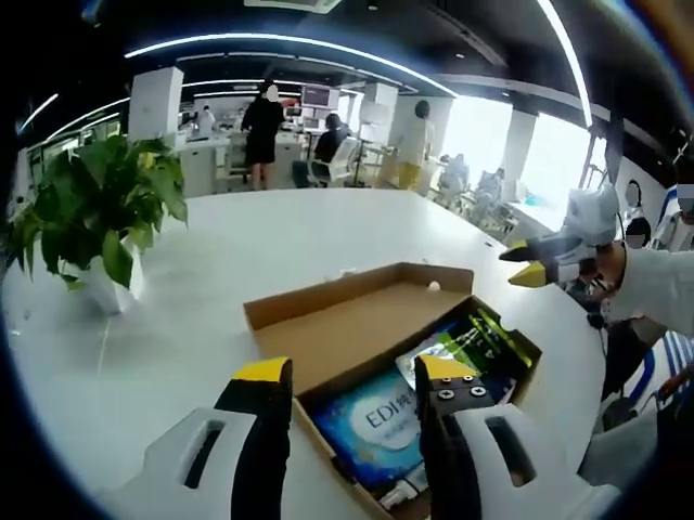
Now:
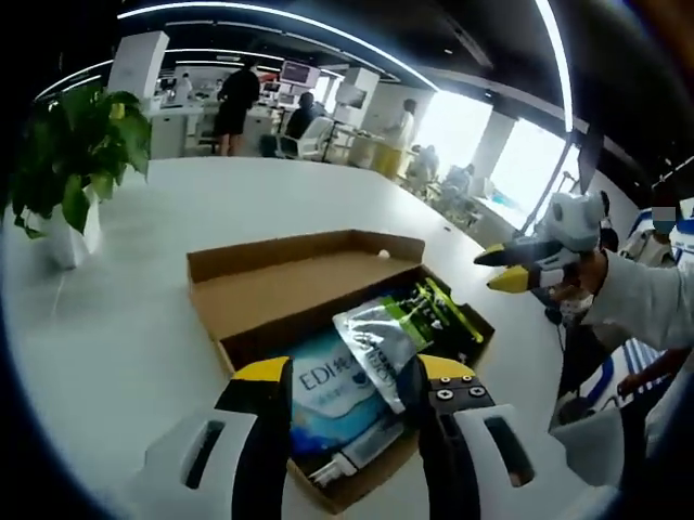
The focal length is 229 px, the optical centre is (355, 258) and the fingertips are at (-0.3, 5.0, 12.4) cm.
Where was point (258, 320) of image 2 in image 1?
[329, 370]
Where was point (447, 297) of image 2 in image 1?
[497, 325]
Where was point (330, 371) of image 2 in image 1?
[393, 408]
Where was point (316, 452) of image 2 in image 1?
[383, 482]
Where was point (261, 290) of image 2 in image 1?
[325, 337]
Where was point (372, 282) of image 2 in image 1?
[429, 321]
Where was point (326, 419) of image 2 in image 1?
[391, 451]
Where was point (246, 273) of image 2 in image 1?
[304, 317]
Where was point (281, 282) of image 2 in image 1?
[341, 325]
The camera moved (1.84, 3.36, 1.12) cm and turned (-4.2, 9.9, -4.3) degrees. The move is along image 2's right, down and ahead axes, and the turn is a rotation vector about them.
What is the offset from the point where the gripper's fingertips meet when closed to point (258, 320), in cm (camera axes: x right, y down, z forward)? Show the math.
In image 1: (329, 370)
Lens distortion: too large to triangulate
Depth ≈ 17.5 cm
Right of the camera ≈ -8.1 cm
Down from the camera ≈ 5.2 cm
From the fingertips = (right, down, depth) - fingertips = (-8.1, 5.2, 17.5) - (-0.3, 5.0, 12.4) = (-7.8, 0.2, 5.1) cm
Between the fingers? no
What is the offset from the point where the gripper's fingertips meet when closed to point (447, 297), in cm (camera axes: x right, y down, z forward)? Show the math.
In image 1: (497, 325)
Lens distortion: too large to triangulate
Depth ≈ 29.0 cm
Right of the camera ≈ 12.5 cm
Down from the camera ≈ 5.3 cm
From the fingertips = (right, down, depth) - fingertips = (12.5, 5.3, 29.0) - (-0.3, 5.0, 12.4) = (12.8, 0.3, 16.6) cm
Between the fingers? no
